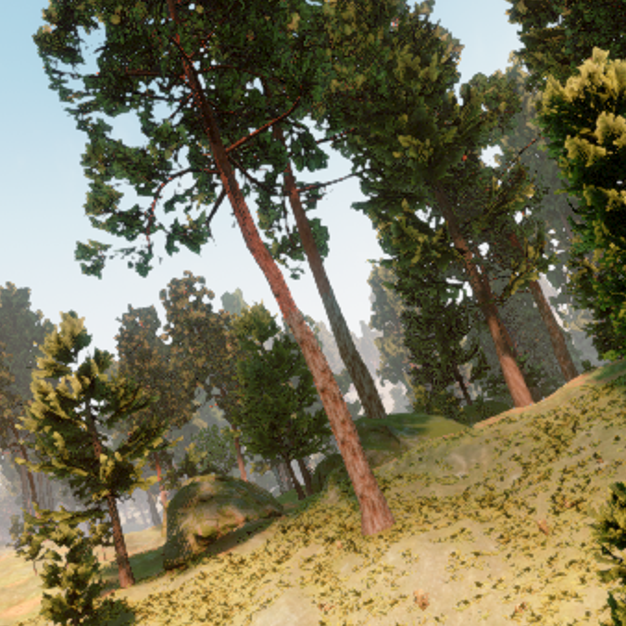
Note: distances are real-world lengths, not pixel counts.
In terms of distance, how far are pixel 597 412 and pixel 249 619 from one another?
21.0 meters

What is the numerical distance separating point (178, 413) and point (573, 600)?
1998 inches

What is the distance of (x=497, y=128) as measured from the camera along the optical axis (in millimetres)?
67465

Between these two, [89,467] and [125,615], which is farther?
[89,467]

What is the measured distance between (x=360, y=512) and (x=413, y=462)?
5591mm

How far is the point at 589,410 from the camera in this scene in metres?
32.3

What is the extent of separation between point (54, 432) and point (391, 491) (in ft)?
63.8

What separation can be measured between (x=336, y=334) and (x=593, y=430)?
23230mm

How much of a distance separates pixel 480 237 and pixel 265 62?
35.1 meters

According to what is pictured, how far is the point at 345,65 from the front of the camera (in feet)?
162

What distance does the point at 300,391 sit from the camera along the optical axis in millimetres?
53197

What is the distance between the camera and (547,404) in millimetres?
37234

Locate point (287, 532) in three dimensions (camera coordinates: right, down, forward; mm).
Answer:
(-1367, 12692, 33888)

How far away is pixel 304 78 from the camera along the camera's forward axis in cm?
3501

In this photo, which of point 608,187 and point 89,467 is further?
point 89,467

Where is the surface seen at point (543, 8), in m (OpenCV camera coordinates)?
(19.56, -25.65, 50.24)

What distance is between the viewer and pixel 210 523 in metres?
34.7

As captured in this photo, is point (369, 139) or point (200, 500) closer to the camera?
point (200, 500)

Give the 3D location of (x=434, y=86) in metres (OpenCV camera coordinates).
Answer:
(10.82, -19.95, 52.58)

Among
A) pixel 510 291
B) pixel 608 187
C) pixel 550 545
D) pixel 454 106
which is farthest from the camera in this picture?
pixel 454 106

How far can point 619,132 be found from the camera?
10570 mm

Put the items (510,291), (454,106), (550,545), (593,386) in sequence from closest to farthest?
(550,545) → (593,386) → (510,291) → (454,106)

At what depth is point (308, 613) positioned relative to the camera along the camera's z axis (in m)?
25.1
